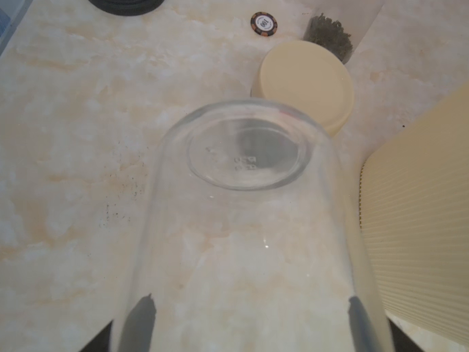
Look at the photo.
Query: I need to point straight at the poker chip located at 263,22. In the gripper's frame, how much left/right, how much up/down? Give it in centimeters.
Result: 1.7 cm right; 13.1 cm up
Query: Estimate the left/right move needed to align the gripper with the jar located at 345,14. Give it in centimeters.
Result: 10.3 cm right
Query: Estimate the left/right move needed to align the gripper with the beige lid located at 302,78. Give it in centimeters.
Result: 3.9 cm right
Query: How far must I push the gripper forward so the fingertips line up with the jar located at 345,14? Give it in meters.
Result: 0.242 m
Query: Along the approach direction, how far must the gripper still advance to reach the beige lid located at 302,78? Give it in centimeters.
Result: 13.3 cm
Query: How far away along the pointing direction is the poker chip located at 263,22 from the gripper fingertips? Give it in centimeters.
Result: 33.6 cm
